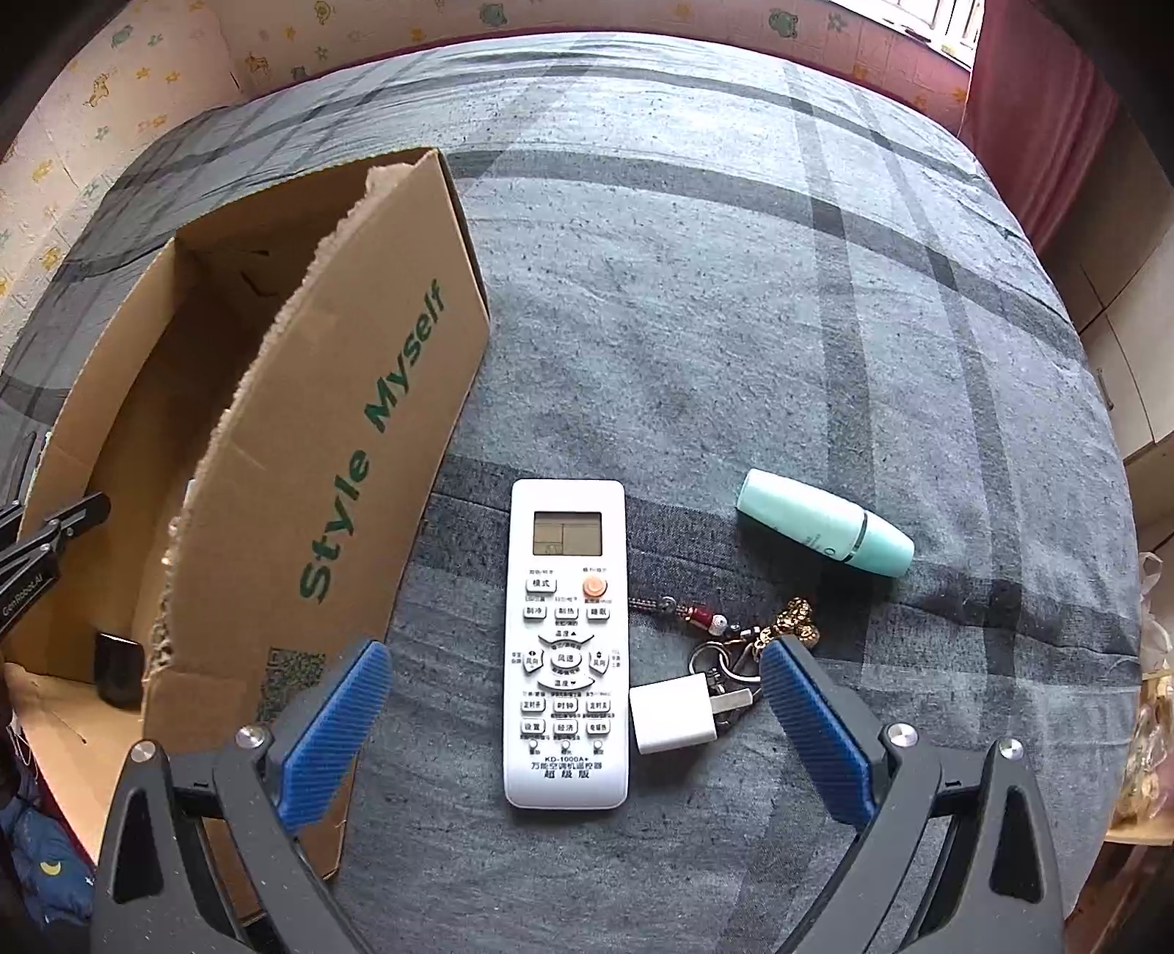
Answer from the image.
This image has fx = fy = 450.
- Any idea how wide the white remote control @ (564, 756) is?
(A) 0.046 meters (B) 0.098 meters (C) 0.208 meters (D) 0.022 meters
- A
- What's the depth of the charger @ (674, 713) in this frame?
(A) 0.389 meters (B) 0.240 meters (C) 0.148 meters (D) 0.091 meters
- C
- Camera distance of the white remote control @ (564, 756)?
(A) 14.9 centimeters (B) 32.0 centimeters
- A
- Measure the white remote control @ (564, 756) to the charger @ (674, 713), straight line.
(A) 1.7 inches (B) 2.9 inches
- A
